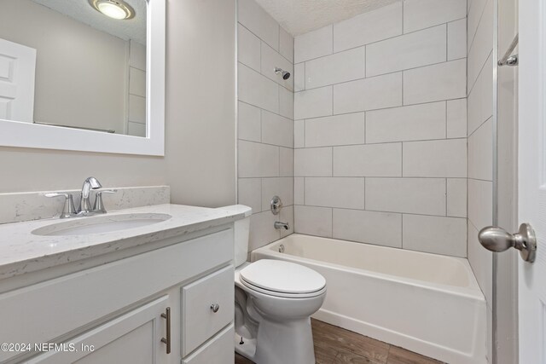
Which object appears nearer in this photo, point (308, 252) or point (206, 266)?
point (206, 266)

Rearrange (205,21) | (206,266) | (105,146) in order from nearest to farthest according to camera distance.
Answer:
(206,266), (105,146), (205,21)

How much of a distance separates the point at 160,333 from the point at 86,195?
615 millimetres

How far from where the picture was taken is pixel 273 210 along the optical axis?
2197 mm

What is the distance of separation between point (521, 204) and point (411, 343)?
1.36 metres

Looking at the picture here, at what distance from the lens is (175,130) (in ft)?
4.64

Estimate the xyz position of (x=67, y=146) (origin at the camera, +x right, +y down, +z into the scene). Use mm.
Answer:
(-826, -144, 996)

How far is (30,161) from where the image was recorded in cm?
92

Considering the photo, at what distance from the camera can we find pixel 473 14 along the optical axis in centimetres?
158

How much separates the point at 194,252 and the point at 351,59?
7.04 ft

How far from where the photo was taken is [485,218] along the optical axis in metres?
1.27

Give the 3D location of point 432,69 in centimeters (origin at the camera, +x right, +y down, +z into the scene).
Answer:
(122, -86, 188)

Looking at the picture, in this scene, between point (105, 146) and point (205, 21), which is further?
point (205, 21)

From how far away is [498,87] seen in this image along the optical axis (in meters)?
1.07

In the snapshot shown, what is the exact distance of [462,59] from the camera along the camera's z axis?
179 centimetres

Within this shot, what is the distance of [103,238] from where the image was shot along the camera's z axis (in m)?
0.61

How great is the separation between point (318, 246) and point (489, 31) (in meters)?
1.88

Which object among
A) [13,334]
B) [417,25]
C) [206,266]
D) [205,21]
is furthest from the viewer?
[417,25]

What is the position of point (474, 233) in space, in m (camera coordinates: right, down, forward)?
(1.24, 0.31, 1.52)

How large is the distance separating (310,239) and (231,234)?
152cm

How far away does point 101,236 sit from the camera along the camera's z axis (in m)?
0.63

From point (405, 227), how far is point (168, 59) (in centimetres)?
206

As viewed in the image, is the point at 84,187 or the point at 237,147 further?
the point at 237,147
